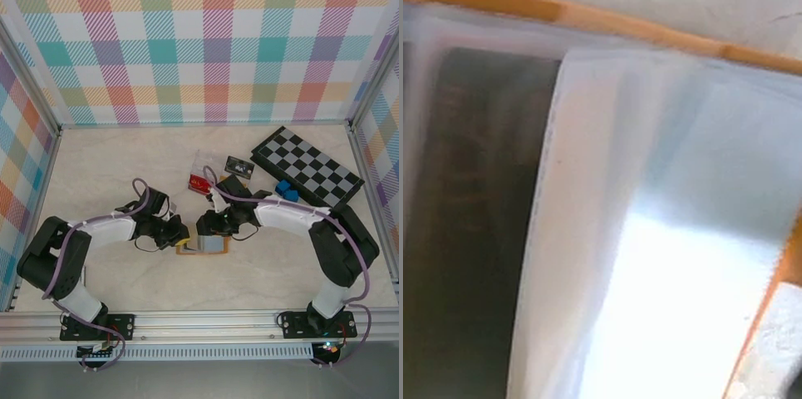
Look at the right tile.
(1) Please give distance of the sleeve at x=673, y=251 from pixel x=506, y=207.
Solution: 7.0 cm
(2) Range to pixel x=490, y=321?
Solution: 11.3 cm
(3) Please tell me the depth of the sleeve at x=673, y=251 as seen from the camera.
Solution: 16.6 cm
